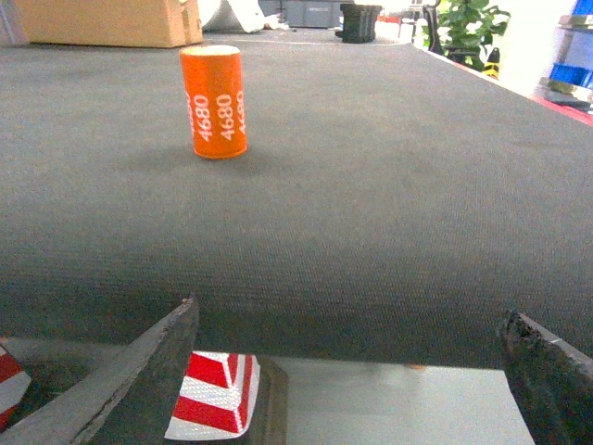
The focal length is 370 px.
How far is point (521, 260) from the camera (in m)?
0.212
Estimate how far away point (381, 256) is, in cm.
21.3
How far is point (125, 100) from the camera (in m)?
0.487
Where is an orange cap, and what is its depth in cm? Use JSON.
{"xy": [213, 71], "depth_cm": 28.0}
